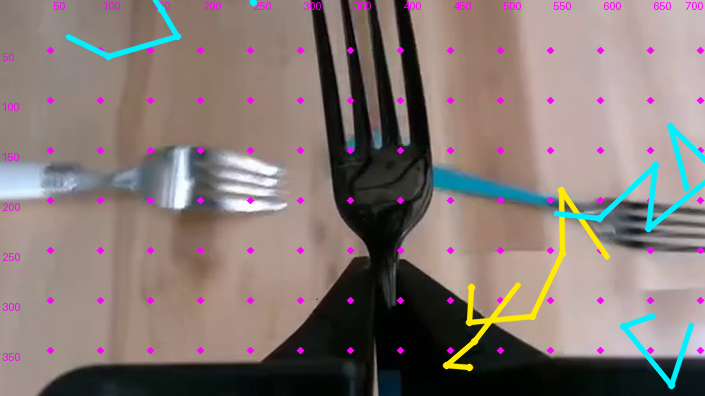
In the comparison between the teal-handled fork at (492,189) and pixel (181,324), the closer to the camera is pixel (181,324).
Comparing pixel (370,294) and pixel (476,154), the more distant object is pixel (476,154).
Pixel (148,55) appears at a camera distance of 7 in.
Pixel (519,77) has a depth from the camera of 8 in.
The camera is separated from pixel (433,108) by 8 in.
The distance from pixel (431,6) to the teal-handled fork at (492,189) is 4 in.
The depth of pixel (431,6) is 8 in.
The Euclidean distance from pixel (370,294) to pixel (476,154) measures 5 in.
